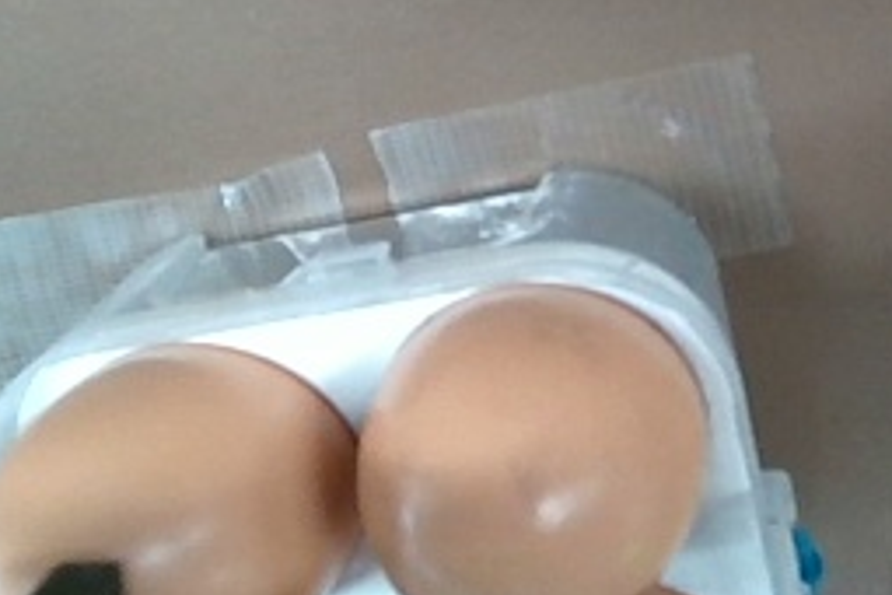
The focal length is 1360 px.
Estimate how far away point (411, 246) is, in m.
0.192
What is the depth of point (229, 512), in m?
0.149
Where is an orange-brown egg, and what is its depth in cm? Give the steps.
Position in the image: (529, 456)
Endpoints: (362, 463), (704, 463)
Span in pixels = 704 - 362 = 342 px
True span: about 3.9 cm
Distance from the camera = focal length * true span / span in pixels = 1360 * 3.9 / 342 = 15.5 cm
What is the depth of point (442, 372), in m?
0.151
